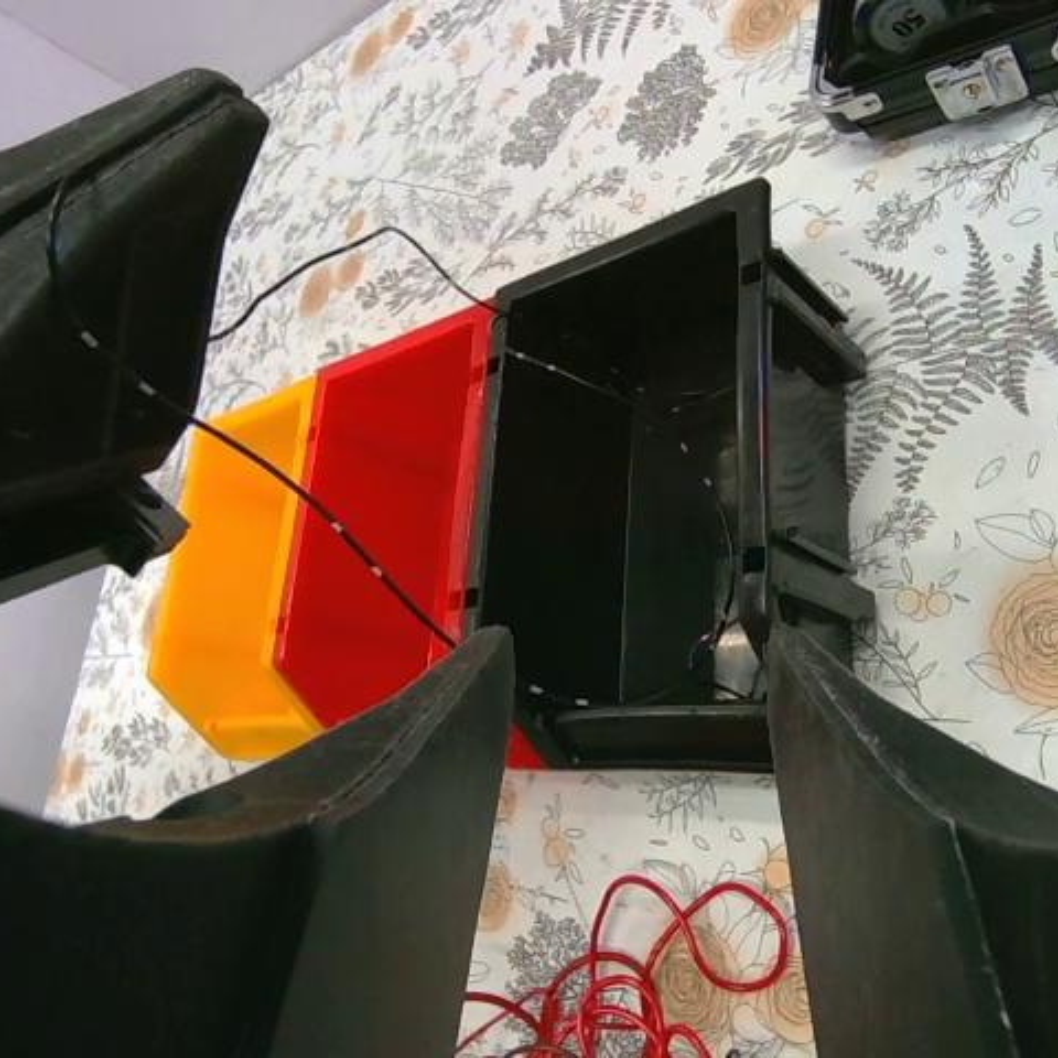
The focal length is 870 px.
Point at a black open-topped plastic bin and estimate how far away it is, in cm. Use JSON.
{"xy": [673, 364], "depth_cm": 36.4}
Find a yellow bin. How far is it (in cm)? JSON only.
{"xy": [217, 618], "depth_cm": 46.3}
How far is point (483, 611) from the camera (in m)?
0.30
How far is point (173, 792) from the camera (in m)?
0.55
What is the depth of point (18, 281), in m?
0.15
